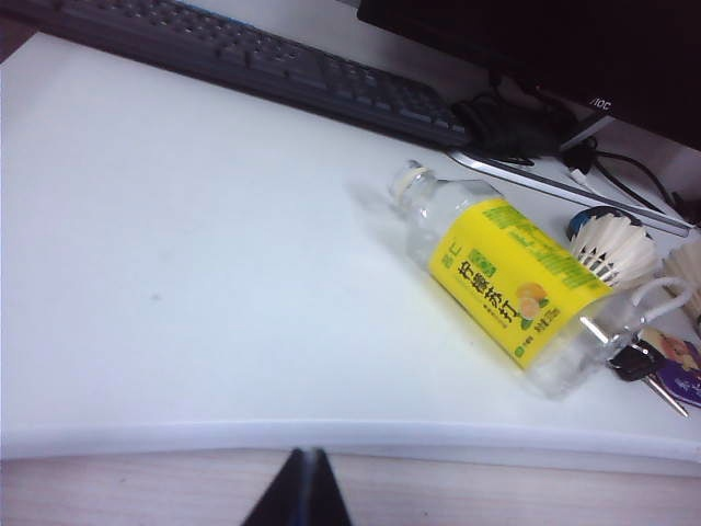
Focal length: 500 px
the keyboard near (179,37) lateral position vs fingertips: left: 136 millimetres
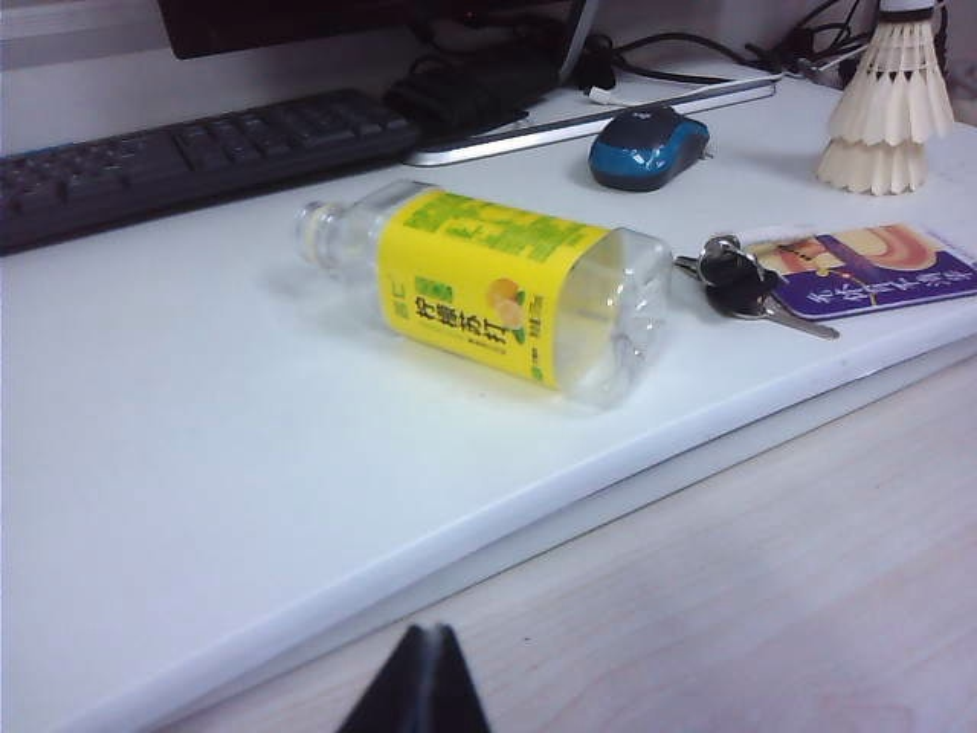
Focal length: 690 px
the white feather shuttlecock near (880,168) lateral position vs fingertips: right: 224 millimetres
